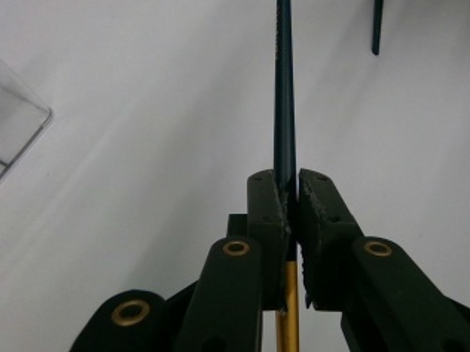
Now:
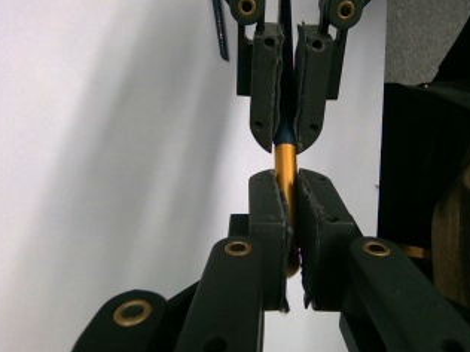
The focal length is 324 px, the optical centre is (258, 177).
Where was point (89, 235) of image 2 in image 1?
[214, 167]
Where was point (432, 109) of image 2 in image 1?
out of view
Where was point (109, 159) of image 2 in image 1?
[249, 106]
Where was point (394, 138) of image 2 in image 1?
out of view
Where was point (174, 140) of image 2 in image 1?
[312, 108]
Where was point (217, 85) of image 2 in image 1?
[363, 72]
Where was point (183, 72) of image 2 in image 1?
[335, 52]
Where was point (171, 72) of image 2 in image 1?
[324, 49]
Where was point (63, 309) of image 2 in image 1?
[173, 225]
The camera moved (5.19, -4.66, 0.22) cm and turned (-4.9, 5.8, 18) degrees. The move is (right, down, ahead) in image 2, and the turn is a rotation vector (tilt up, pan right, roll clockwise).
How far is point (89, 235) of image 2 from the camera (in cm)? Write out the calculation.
Match in image 1: (214, 167)
Lens distortion: small
Corrected for the turn = (214, 167) rotated by (4.9, -5.8, -18) degrees = (175, 159)
Shift in x = 175 - 89 = 86 px
Pixels from centre = 175 - 258 = -83 px
Depth = (focal length * move right - pixels from centre * move ahead) / shift = (324 * 5.19 - (-83) * 0.22) / 86 = (1681.56 - (-18.26)) / 86 = 1699.82 / 86 = 19.8 cm
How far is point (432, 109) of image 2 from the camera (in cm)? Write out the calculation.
Match in image 1: out of view, so can't triangulate
Depth ~ 33.8 cm
